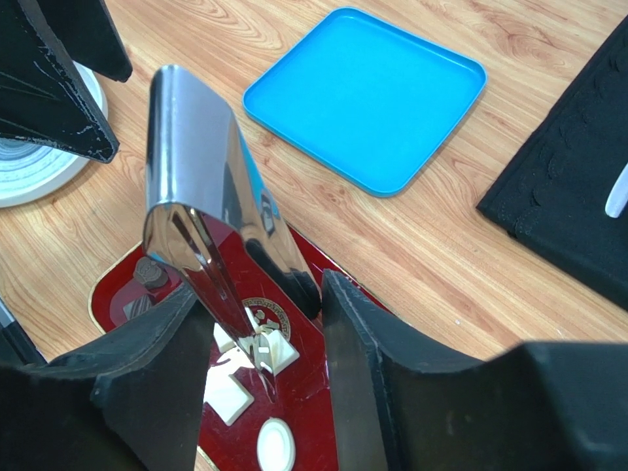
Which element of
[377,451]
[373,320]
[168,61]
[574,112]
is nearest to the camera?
[377,451]

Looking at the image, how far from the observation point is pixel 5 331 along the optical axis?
1.054 feet

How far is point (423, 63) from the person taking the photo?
45.1 centimetres

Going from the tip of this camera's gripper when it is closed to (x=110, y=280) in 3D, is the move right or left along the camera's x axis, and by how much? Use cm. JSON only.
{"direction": "left", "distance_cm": 15.0}

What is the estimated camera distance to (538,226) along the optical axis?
0.360 m

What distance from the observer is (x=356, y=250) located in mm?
366

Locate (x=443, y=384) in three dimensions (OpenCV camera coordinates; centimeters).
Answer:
(1.4, 1.6, 4.8)

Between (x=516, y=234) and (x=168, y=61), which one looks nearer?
(x=516, y=234)

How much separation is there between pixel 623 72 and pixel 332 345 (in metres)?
0.469

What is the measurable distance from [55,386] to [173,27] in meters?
0.528

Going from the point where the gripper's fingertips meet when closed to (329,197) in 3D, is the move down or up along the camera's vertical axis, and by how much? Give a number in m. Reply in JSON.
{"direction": "up", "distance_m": 0.051}

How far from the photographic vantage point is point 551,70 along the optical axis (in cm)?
45.3

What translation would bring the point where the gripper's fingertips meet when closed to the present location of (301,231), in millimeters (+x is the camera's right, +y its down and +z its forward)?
(5, -20, 223)

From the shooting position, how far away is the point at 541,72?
45.2 centimetres

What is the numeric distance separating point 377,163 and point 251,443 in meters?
0.259

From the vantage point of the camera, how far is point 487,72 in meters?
0.452

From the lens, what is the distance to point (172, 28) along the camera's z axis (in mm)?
478

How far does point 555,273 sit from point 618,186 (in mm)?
100

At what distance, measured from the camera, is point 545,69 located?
0.455 metres

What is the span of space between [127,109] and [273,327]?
28.0cm

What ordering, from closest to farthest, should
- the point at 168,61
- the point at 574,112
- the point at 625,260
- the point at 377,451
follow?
the point at 377,451 → the point at 625,260 → the point at 574,112 → the point at 168,61

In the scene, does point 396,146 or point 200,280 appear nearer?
point 200,280

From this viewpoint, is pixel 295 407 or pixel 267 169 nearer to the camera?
pixel 295 407

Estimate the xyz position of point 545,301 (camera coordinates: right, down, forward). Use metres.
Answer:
(0.180, 0.052, 0.351)

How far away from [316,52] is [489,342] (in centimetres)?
33.2

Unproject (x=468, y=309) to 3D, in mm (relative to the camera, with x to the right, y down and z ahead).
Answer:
(120, 58, 347)

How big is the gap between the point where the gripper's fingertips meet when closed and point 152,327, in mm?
62
